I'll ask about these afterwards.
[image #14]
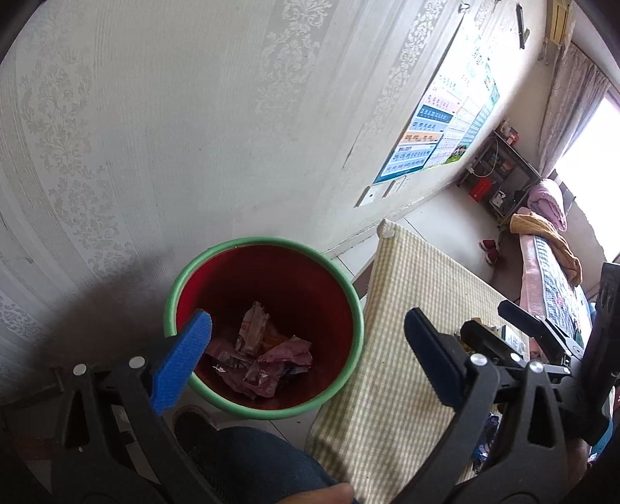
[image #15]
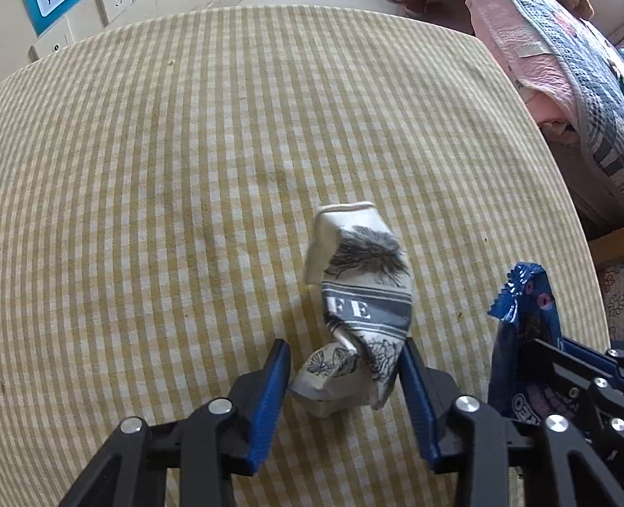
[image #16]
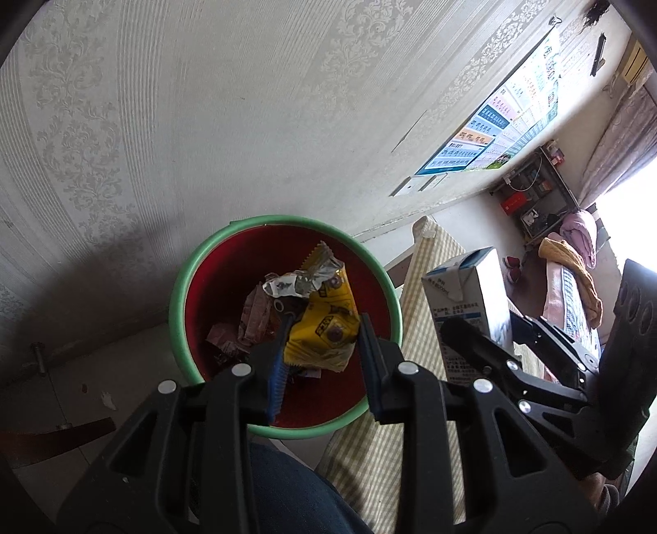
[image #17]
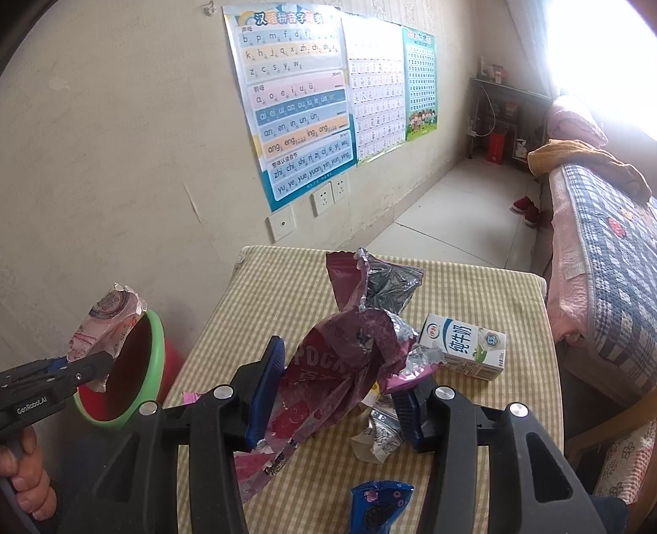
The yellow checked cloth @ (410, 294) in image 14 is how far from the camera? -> 39.2 cm.
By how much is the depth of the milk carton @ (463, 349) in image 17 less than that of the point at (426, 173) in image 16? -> 41.0 cm.
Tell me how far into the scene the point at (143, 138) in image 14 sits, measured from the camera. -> 18.6 cm.
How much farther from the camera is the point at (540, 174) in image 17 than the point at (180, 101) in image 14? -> 76.7 cm.
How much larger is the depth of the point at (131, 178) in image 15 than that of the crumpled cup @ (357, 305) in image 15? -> 4.5 cm.
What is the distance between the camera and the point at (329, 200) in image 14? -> 58.5 cm.
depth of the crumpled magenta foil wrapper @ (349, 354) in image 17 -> 8.9 cm.
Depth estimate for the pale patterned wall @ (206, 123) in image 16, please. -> 19.5 cm.
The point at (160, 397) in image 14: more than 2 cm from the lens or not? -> Yes.
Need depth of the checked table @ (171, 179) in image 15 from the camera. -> 15.1 cm.
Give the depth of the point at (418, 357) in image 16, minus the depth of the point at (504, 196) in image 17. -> -107.5 cm.
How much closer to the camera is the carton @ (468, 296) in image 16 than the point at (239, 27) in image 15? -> 7.6 cm.
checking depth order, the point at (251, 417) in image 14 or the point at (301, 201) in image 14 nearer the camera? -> The point at (251, 417) in image 14.
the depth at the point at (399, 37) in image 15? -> 22.7 cm.
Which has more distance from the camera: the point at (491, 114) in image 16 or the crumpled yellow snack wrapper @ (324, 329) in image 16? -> The point at (491, 114) in image 16.
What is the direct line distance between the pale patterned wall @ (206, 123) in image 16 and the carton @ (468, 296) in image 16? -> 25.3 cm.
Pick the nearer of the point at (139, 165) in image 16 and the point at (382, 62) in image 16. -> The point at (139, 165) in image 16.
